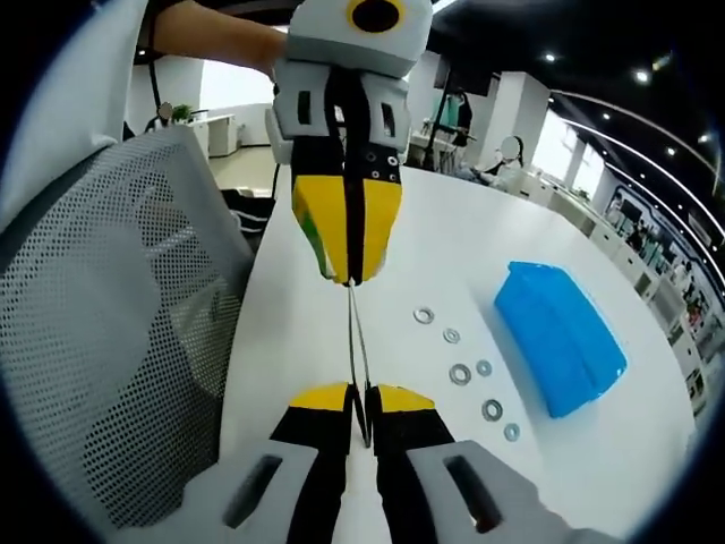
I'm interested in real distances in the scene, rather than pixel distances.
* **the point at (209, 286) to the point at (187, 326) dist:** 0.049 metres
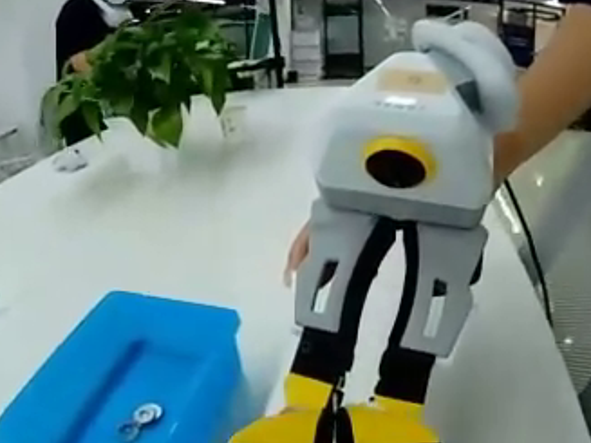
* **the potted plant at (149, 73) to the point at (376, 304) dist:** 0.522 metres
